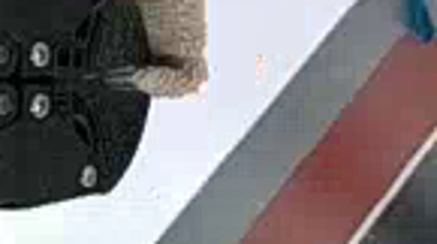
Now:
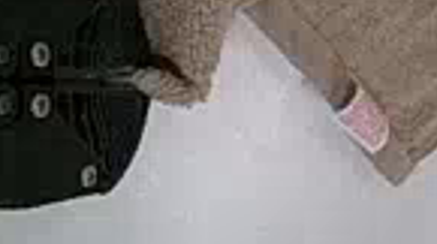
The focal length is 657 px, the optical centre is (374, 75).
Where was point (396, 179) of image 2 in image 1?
out of view
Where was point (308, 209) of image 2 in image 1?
out of view
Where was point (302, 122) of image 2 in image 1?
out of view
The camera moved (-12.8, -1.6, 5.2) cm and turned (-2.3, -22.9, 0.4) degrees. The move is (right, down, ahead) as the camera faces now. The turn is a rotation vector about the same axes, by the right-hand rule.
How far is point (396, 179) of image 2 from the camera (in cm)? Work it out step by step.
Match in image 1: out of view, so can't triangulate
Depth ~ 33.2 cm
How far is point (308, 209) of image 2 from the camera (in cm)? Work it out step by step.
Match in image 1: out of view, so can't triangulate
Depth ~ 31.3 cm
